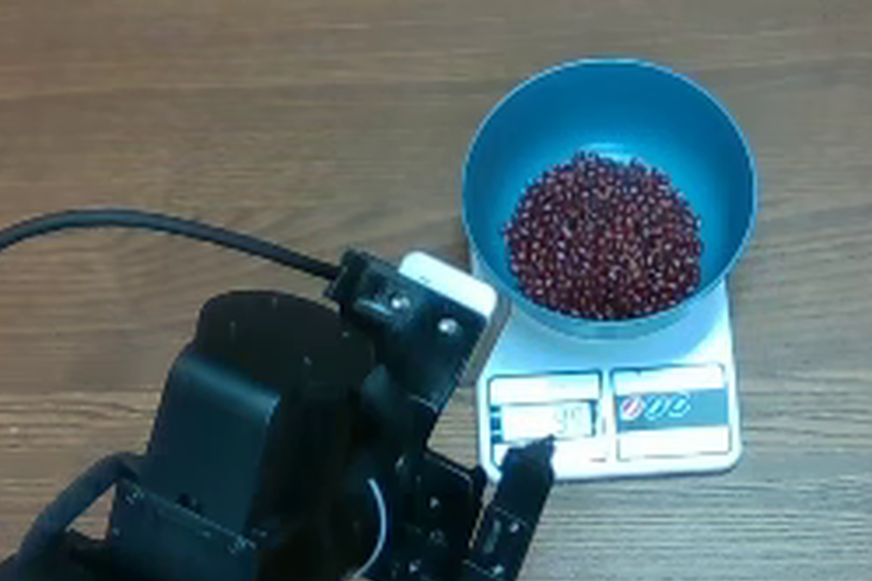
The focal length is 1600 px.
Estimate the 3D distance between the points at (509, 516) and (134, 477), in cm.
16.9
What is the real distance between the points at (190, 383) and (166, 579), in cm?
7.0
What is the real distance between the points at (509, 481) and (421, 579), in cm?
5.1
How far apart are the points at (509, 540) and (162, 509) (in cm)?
16.5
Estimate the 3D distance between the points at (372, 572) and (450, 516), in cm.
4.6
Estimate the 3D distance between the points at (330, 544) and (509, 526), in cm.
8.5
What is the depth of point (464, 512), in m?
0.61
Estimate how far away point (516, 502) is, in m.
0.63
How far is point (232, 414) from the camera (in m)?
0.48
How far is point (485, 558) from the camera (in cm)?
63.4
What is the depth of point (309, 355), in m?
0.50
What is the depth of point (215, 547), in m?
0.50
